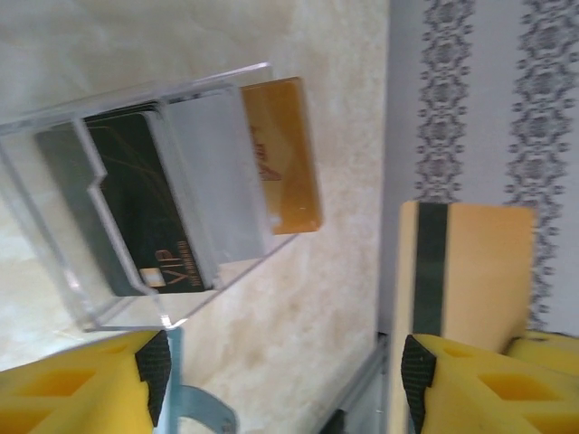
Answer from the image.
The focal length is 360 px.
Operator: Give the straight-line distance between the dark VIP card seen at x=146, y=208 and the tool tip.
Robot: Roughly 9.1 cm.
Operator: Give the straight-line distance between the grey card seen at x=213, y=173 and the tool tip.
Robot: Roughly 10.1 cm.
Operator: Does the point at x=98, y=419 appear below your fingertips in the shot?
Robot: Yes.
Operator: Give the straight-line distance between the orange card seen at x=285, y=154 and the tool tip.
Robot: Roughly 12.1 cm.
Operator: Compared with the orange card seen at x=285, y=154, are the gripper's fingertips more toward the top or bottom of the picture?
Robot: Bottom.
